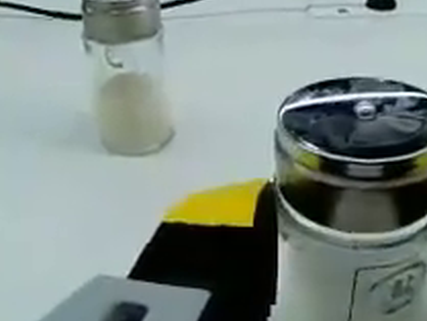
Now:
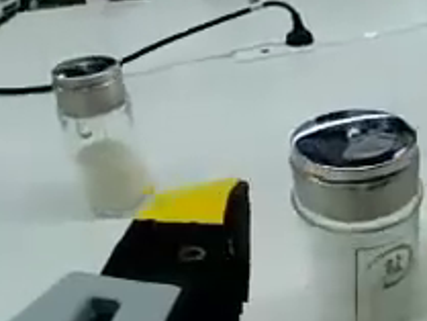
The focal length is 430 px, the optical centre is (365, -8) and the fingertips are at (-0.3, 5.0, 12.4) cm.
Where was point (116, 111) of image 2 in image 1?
[147, 41]
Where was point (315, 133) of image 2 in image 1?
[312, 106]
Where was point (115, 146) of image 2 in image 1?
[143, 79]
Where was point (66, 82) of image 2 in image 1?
[96, 3]
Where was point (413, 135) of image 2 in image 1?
out of view
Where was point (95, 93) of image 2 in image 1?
[125, 17]
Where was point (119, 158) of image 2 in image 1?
[145, 93]
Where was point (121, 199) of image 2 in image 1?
[139, 139]
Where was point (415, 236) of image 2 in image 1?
out of view
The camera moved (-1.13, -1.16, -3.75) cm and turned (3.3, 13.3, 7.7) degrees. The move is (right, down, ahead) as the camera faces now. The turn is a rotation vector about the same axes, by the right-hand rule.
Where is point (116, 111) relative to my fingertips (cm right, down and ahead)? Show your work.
Match in image 1: (147, 41)
Lens distortion: too large to triangulate
Estimated depth: about 19.8 cm
Right of the camera: about -13.5 cm
Down from the camera: about 6.4 cm
From the fingertips = (right, down, depth) - fingertips = (-13.5, 6.4, 19.8) - (-0.3, 5.0, 12.4) = (-13.2, 1.4, 7.4) cm
Would closing now pinch that exact spot? no
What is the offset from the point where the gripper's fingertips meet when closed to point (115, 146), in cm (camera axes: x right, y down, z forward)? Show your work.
Match in image 1: (143, 79)
Lens distortion: too large to triangulate
Estimated depth: about 19.6 cm
Right of the camera: about -13.7 cm
Down from the camera: about 8.4 cm
From the fingertips = (right, down, depth) - fingertips = (-13.7, 8.4, 19.6) - (-0.3, 5.0, 12.4) = (-13.4, 3.4, 7.2) cm
Would closing now pinch that exact spot? no
